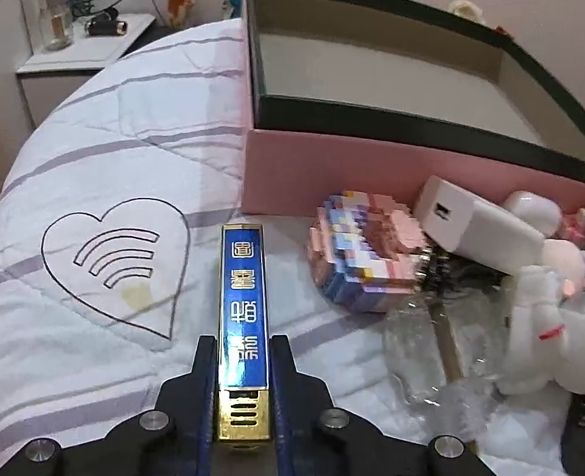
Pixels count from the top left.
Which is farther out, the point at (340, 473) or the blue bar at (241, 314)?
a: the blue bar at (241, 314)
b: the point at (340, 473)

a

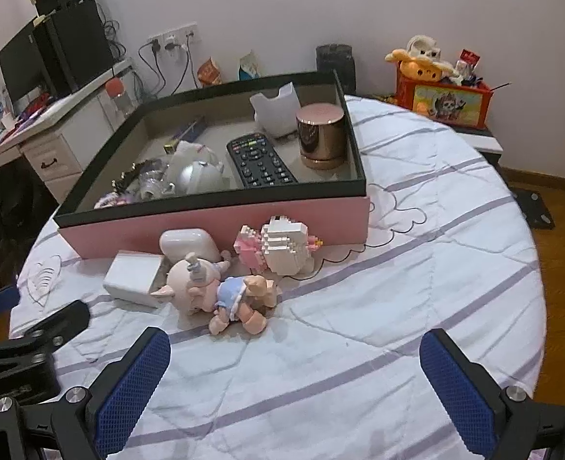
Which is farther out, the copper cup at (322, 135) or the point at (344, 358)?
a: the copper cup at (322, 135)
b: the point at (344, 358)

a

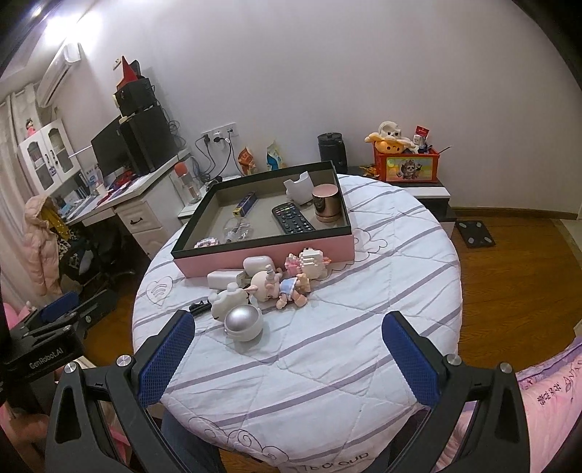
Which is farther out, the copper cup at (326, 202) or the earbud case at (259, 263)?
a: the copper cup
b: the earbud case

a

